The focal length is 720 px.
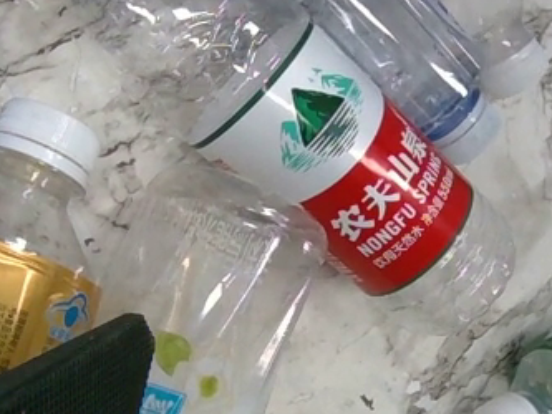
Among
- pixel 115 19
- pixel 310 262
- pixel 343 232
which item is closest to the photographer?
pixel 310 262

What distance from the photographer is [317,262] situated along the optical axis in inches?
9.40

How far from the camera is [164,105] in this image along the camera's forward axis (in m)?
0.285

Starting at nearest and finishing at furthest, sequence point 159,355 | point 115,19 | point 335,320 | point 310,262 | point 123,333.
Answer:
1. point 123,333
2. point 159,355
3. point 310,262
4. point 115,19
5. point 335,320

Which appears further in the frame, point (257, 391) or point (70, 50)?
point (70, 50)

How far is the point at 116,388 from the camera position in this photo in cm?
13.5

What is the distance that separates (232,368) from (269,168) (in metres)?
0.069

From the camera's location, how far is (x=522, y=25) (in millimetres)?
384

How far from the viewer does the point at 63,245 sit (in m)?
0.216

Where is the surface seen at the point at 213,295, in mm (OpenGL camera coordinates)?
(-18, -27, -218)

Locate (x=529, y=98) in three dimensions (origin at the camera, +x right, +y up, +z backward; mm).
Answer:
(140, 60, -382)

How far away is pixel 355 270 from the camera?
0.270 metres

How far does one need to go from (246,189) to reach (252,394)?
0.066 metres

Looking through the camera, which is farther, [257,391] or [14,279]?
[257,391]

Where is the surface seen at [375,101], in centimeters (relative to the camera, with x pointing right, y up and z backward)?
(3.6, 3.7, -25.6)

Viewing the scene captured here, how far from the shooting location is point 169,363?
211 millimetres

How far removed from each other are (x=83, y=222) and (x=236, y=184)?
0.191 feet

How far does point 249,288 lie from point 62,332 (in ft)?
0.175

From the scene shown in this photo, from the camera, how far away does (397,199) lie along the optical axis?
0.832 ft

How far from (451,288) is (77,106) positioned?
15.2 cm

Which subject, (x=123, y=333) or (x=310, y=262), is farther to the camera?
(x=310, y=262)

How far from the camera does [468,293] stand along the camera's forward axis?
0.272m

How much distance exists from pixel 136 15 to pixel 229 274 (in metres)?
0.118
